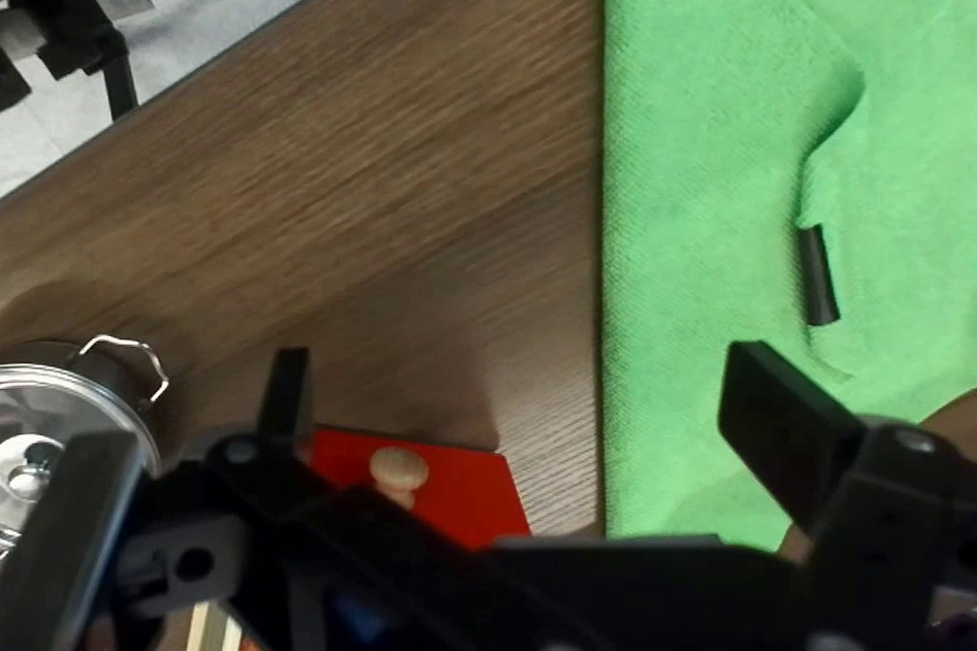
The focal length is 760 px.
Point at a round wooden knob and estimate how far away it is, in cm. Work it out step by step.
Position in the image: (399, 469)
Opposite edges: (371, 456), (420, 486)
Apparent size = √((420 - 371)² + (486 - 456)²) = 57 px
True size ≈ 2.5 cm
Depth = focal length · true size / apparent size = 760 · 2.5 / 57 = 33.3 cm
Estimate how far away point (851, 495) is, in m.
0.096
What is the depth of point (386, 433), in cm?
35.5
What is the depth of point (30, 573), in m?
0.088
